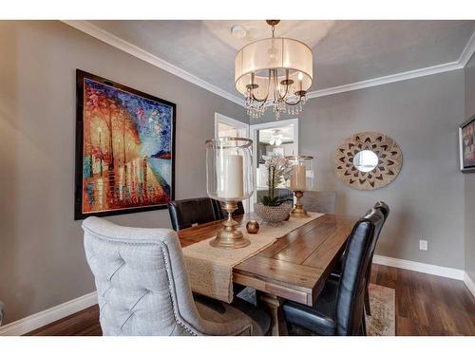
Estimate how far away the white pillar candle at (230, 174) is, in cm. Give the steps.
Endpoints: (230, 154), (230, 199)
Real span ≈ 22.8 cm
Span in the image = 199 - 154 = 45 px
Focal length ≈ 230 px
Depth = focal length * real span / span in the image = 230 * 22.8 / 45 = 116.5 cm
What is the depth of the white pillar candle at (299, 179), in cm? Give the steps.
Endpoints: (298, 164), (298, 191)
Real span ≈ 23.7 cm
Span in the image = 191 - 164 = 27 px
Depth = focal length * real span / span in the image = 230 * 23.7 / 27 = 201.9 cm
